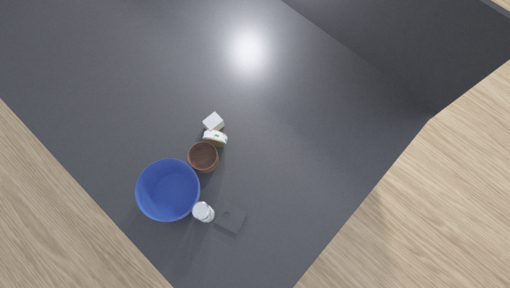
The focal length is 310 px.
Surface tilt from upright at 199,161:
90 degrees
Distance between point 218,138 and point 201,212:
266 mm
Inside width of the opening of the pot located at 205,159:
99 mm
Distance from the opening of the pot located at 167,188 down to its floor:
106 mm
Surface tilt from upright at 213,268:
90 degrees
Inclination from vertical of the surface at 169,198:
90 degrees
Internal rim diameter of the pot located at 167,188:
200 mm
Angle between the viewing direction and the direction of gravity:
19 degrees
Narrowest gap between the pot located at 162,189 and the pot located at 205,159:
13 mm
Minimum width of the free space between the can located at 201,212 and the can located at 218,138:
219 mm
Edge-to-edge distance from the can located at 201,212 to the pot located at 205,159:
119 mm
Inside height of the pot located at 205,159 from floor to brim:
50 mm
